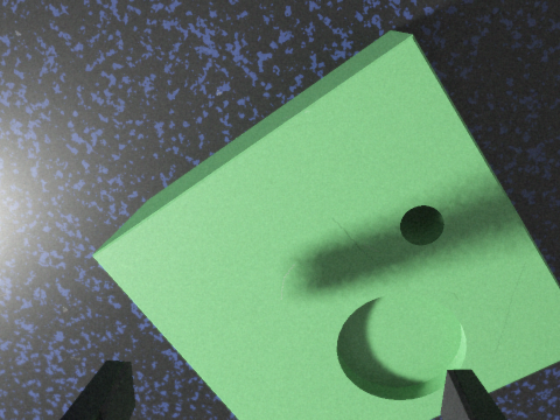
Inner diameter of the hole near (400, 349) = 3.2 cm
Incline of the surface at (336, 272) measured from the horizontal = 0 degrees
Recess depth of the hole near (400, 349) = 0.5 cm
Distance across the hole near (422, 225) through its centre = 1.0 cm
